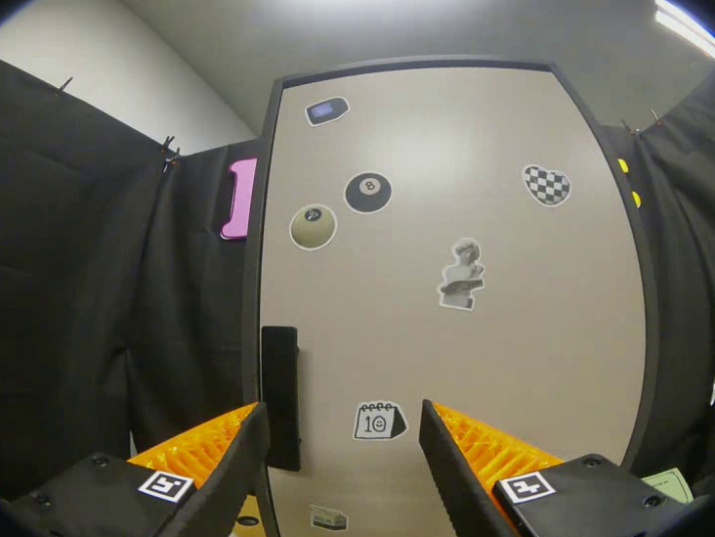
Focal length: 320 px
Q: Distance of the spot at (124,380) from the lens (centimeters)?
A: 74.2cm
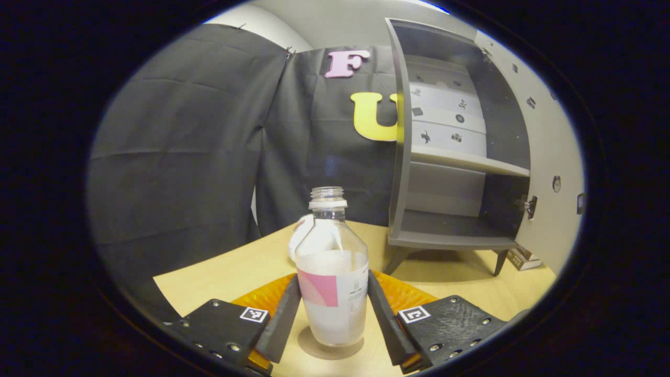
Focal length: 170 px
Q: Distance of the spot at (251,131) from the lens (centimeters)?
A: 85.3cm
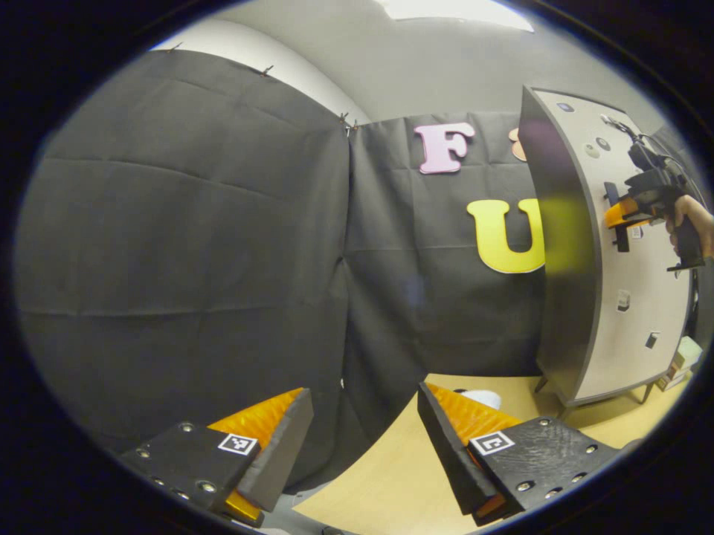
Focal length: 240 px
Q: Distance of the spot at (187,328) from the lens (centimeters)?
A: 48.0cm
